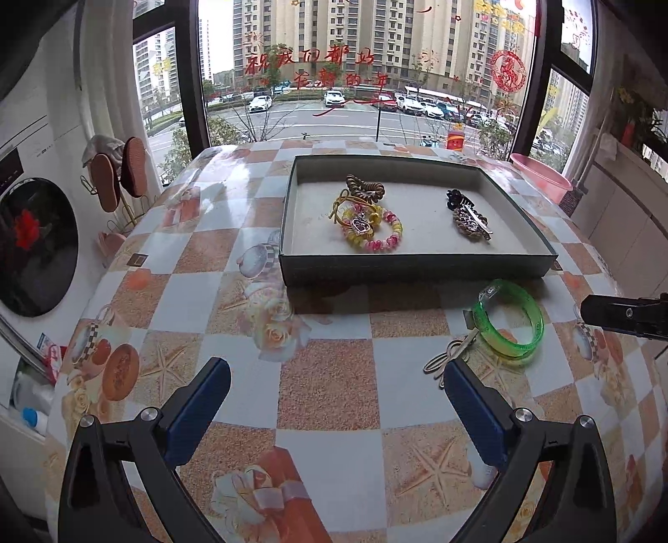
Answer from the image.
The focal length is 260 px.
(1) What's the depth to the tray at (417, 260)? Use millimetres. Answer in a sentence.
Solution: From where the picture was taken, the tray at (417, 260) is about 195 millimetres away.
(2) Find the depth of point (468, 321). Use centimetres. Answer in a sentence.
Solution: Relative to the camera, point (468, 321) sits at a depth of 19.3 centimetres.
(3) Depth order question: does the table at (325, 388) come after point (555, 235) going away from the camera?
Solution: No
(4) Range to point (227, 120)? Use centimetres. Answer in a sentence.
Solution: The camera sees point (227, 120) at a depth of 97.7 centimetres.
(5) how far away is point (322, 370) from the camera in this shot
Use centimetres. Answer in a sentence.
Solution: The distance between the lens and point (322, 370) is 16.6 centimetres.
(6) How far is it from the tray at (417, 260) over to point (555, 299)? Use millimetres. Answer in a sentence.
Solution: The distance of the tray at (417, 260) from point (555, 299) is about 182 millimetres.
